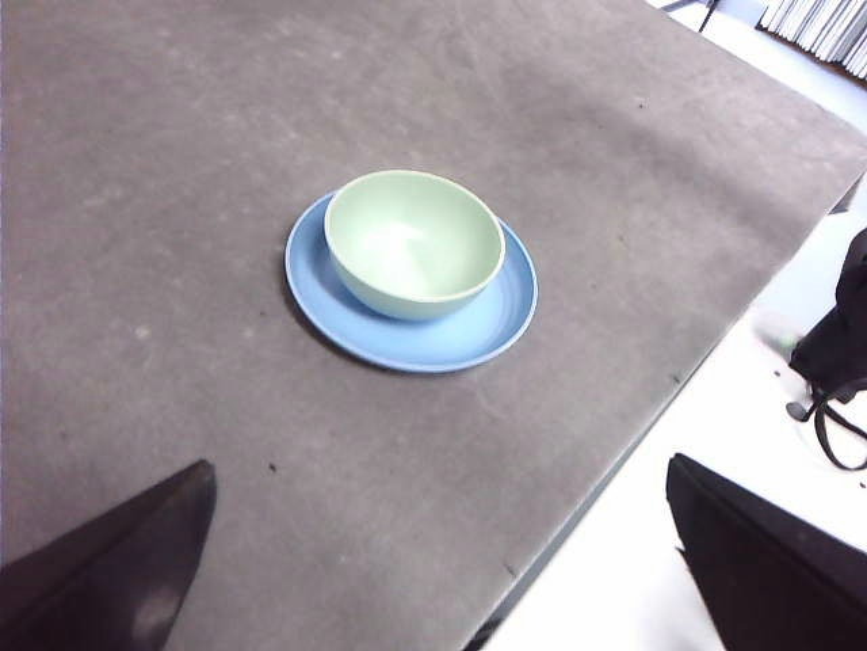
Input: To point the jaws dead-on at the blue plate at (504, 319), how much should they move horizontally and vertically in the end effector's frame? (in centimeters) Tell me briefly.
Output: Shift 4.7 cm right and 9.4 cm down.
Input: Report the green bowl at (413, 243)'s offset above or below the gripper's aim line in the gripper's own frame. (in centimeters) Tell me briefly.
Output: Move 4.4 cm down.
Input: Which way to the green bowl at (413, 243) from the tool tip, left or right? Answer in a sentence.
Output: Measured against the claw, the green bowl at (413, 243) lies left.
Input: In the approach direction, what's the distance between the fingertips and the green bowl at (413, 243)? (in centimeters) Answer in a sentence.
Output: Moving straight along its axis, the tool tip reaches the level of the green bowl at (413, 243) after 40.4 cm.
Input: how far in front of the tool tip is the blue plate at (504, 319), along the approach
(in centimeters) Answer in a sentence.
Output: The approach depth from the fingertips to the blue plate at (504, 319) is about 35.1 cm.
